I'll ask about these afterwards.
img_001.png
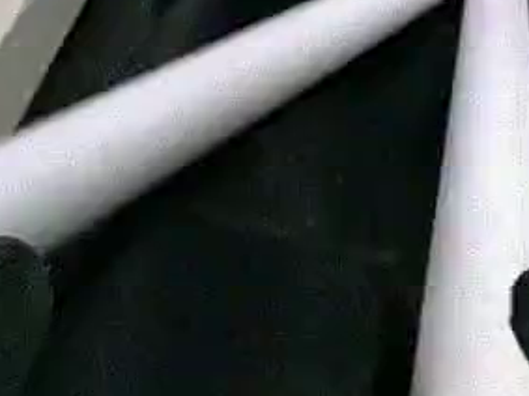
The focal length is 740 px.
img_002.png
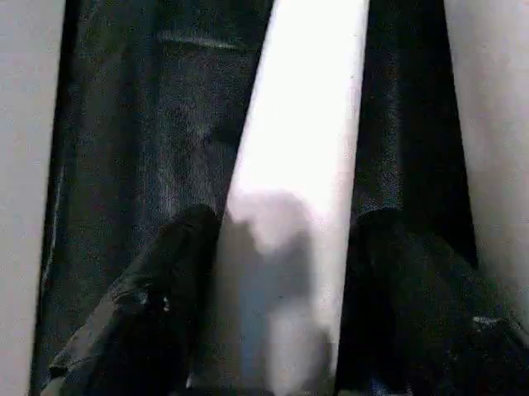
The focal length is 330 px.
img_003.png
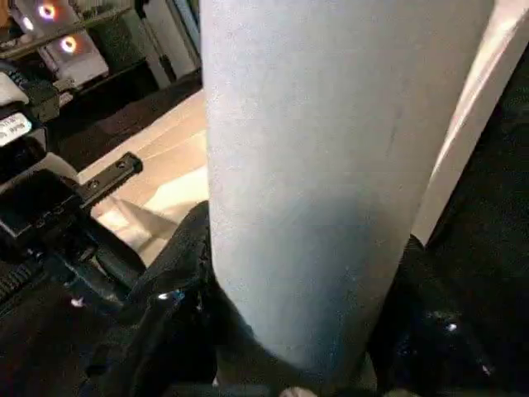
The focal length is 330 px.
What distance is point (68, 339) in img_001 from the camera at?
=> 8.7 inches
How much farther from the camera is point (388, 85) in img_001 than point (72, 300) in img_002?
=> 7.8 inches
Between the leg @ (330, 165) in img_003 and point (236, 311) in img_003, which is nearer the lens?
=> the leg @ (330, 165) in img_003
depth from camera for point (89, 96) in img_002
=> 6.0 inches
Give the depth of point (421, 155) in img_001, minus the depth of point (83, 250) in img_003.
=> 3.0 inches
